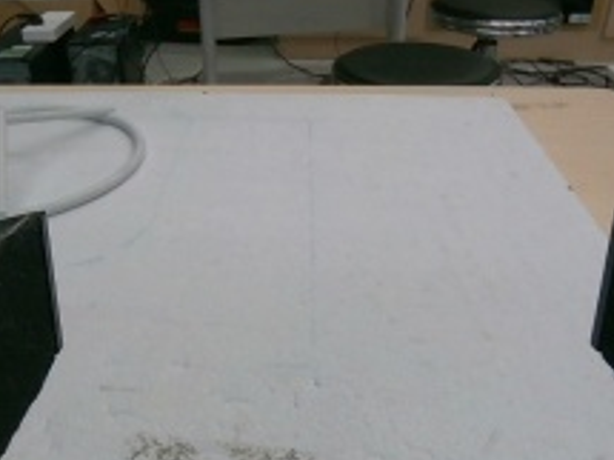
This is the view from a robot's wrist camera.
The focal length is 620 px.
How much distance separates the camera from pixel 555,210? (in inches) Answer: Somewhere near 12 in.
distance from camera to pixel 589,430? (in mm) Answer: Pixel 589,430 sits about 186 mm away.
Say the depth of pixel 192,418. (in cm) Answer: The depth is 18 cm.
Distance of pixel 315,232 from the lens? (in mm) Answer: I'd say 272 mm.
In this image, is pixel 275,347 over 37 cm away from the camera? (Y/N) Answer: N.
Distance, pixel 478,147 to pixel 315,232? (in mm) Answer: The distance is about 129 mm.
